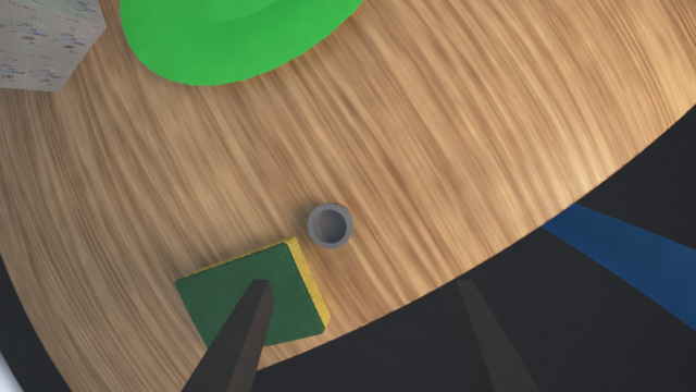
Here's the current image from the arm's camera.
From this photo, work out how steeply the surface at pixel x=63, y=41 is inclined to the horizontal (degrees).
90 deg

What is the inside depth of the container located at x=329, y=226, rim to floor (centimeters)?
1.1 cm

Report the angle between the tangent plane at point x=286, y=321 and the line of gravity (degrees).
90 deg

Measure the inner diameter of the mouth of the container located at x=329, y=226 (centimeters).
2.3 cm

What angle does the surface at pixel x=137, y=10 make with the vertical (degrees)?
81 deg

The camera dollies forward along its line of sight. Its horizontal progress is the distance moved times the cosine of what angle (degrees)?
77 deg

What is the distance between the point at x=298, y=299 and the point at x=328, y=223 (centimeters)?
5.6 cm

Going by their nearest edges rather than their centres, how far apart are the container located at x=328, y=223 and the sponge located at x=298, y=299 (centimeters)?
1.5 cm

